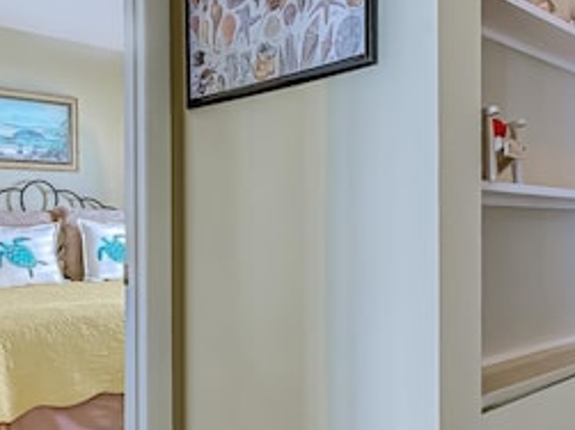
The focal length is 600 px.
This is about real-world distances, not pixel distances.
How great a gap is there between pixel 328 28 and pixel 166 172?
0.69m

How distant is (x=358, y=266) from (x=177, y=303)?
0.74m

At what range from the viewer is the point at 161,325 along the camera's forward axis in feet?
5.48

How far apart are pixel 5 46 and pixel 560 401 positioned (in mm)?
4516

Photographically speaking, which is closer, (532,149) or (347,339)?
(347,339)

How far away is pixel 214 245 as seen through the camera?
1.57m

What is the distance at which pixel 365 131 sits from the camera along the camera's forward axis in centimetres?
109

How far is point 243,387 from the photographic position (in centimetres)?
144

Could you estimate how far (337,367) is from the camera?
3.75ft

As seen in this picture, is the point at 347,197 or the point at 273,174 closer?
the point at 347,197

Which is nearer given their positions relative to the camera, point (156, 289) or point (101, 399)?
point (156, 289)

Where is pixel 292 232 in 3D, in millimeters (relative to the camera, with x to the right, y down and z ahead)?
(24, 38, 1285)

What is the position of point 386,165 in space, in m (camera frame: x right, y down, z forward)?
(0.18, -0.09, 1.04)

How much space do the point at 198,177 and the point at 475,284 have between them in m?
0.88

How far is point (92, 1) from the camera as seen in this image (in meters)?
4.01

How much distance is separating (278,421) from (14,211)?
3775 millimetres

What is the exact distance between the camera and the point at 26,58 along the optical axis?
4.75 m

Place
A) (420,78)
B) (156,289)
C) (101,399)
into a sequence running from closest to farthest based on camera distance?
(420,78), (156,289), (101,399)

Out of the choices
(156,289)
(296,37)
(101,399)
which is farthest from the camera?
(101,399)

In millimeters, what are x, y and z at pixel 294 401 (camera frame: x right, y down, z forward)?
(27, 391, 1265)

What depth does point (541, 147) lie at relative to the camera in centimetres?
148

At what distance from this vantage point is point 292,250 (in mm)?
1284

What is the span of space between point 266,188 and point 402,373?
555 millimetres
